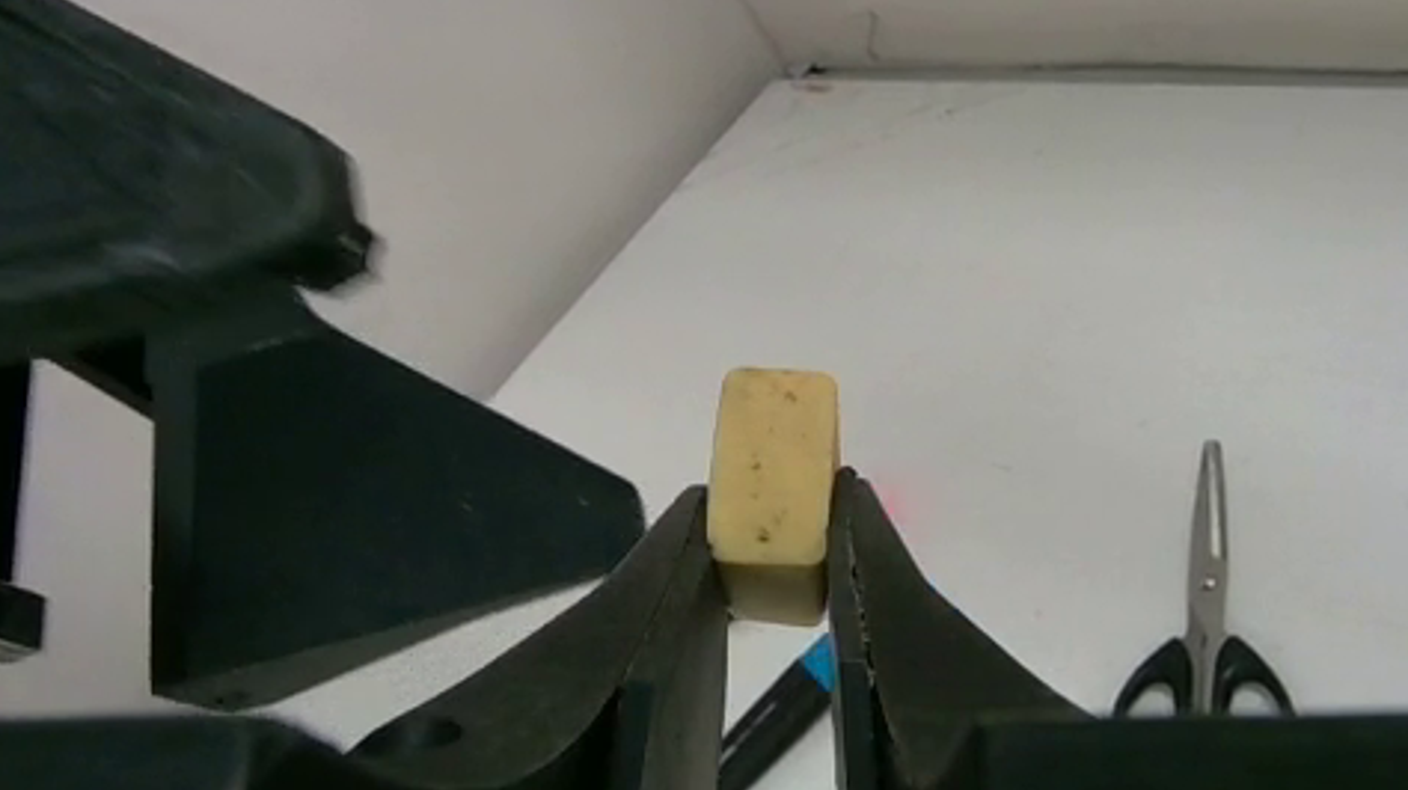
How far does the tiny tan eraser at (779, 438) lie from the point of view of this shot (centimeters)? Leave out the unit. 12.7
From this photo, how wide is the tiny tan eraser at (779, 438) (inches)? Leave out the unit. 0.5
